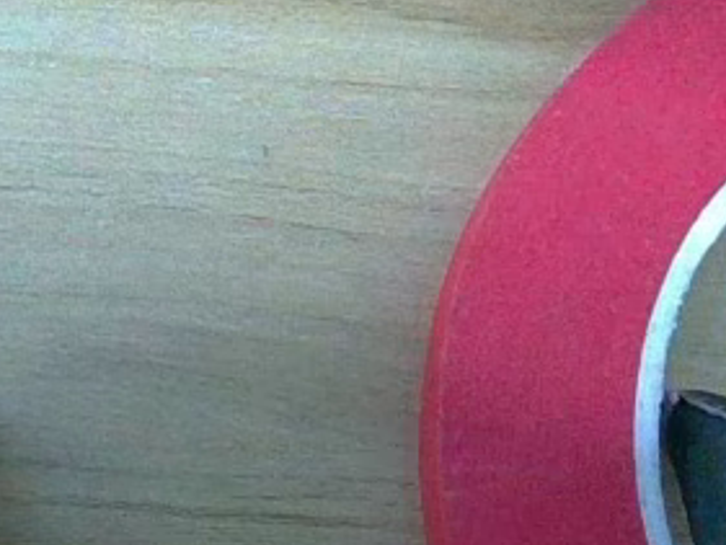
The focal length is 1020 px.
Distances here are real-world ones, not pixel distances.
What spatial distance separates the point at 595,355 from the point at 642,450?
0.010 metres

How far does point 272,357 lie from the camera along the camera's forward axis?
0.355 ft

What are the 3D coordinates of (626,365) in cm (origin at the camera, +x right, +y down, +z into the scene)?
(2.6, 0.9, 10.5)

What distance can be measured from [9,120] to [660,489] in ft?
0.252

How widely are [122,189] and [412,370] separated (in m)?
0.036

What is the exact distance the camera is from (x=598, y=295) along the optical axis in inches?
4.15

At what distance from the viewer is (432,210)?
0.374 ft

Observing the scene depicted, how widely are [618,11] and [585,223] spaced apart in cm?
2.9

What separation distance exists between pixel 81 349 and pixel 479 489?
43 millimetres

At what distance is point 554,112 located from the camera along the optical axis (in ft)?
0.356

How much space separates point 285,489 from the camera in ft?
0.347

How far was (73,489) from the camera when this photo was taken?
10.2 centimetres

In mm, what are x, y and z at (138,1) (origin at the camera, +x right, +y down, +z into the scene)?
(-25, -30, 113)

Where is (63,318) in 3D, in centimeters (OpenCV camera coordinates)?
(-3.2, 0.5, 10.5)

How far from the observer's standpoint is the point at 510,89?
0.118 meters

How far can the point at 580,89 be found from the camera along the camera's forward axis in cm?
10.9

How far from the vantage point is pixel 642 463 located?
0.103m

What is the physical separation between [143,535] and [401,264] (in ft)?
0.131
